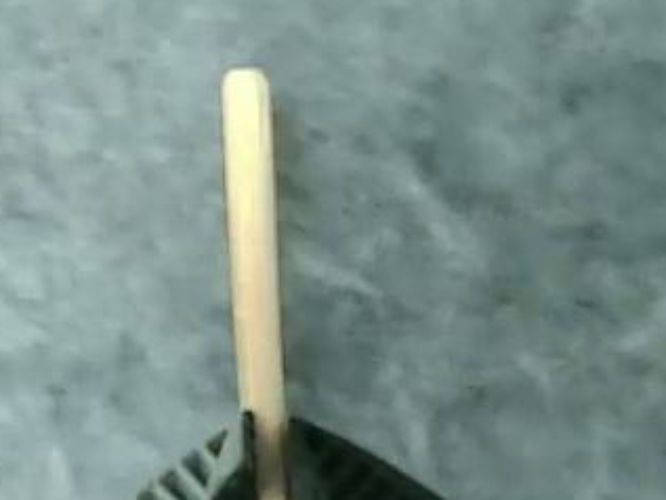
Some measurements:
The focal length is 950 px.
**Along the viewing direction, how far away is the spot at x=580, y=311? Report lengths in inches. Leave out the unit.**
4.9

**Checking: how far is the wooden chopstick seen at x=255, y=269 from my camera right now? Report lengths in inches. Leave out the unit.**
4.7

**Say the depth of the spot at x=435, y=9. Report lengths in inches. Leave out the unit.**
4.5

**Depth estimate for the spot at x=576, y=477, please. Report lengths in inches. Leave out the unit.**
5.1

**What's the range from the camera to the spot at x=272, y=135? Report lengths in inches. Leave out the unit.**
4.6

